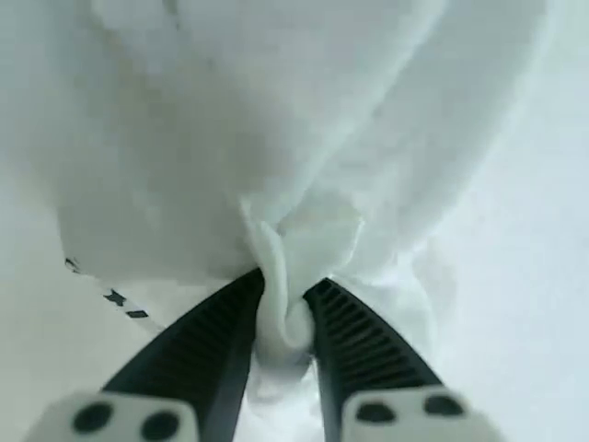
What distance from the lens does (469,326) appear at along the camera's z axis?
0.145 meters

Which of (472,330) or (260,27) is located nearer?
(260,27)

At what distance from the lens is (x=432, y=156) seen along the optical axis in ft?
0.389

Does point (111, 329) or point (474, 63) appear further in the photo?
point (111, 329)

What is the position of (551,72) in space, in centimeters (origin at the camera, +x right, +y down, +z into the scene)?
(6.6, -3.9, 11.0)

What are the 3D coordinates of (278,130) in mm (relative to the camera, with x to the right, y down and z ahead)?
(-7, -25, 112)

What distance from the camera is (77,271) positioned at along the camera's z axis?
0.425ft

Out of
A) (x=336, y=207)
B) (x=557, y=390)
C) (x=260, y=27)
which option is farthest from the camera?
(x=557, y=390)

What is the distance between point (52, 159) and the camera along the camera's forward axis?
115mm

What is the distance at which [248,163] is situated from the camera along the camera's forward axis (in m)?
0.117

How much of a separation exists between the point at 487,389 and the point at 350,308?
8.5 centimetres

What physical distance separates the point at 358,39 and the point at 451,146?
0.130 ft

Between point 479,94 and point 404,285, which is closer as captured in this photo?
point 479,94

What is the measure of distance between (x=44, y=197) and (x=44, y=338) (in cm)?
5.2

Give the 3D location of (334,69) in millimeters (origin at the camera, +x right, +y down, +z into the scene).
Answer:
(8, -39, 108)

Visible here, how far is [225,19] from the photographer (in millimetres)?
102

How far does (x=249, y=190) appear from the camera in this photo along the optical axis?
120 millimetres

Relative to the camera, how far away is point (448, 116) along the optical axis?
0.378 feet

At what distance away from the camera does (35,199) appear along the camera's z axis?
119 mm

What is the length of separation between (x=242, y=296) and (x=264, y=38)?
0.223 ft

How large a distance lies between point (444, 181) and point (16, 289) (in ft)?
0.447

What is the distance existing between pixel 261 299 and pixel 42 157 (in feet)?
0.236

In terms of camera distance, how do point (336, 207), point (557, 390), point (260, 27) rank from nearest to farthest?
point (260, 27)
point (336, 207)
point (557, 390)
